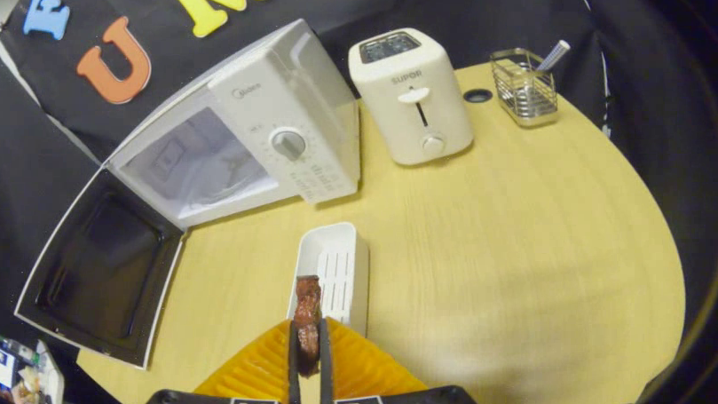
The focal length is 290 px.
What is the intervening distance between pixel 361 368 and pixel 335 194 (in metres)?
0.319

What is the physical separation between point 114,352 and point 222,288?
230mm

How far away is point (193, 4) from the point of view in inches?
19.87

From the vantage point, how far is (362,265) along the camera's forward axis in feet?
0.976

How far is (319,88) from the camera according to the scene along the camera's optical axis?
1.198 feet

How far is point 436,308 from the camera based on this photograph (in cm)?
25.9

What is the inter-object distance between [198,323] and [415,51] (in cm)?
52.8

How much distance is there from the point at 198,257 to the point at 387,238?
0.354m

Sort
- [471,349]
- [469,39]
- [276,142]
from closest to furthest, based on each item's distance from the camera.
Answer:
[471,349] → [276,142] → [469,39]

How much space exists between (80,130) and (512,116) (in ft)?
4.426

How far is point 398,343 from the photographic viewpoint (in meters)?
0.246

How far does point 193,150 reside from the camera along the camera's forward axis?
2.000 feet

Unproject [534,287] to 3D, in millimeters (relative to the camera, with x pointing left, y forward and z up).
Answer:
(-179, 232, -90)

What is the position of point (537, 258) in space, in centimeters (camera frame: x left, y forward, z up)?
(-19.0, 25.1, -6.3)

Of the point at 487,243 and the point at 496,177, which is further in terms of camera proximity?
the point at 496,177

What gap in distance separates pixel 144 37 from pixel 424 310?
100.2cm

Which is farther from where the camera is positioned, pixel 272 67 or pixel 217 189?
pixel 217 189

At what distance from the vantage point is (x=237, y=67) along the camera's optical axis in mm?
250

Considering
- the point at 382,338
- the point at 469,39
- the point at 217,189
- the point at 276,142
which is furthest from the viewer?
the point at 469,39

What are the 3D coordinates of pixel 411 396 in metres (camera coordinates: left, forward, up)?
(-0.020, 0.066, -0.065)

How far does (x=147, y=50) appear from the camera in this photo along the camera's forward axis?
567mm

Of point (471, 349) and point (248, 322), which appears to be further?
point (248, 322)

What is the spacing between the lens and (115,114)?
0.684m
